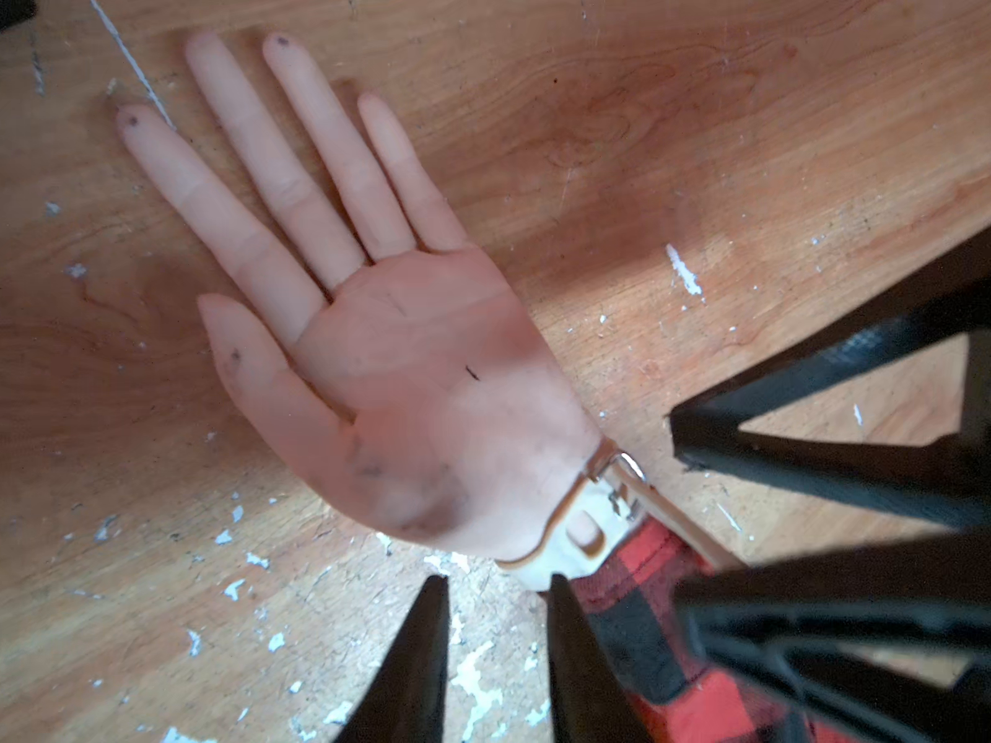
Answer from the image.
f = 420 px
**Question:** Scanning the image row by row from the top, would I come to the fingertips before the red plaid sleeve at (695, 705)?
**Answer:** yes

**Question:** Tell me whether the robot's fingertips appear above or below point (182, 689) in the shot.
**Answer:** above

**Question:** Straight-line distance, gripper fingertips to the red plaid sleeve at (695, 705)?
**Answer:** 3.2 in

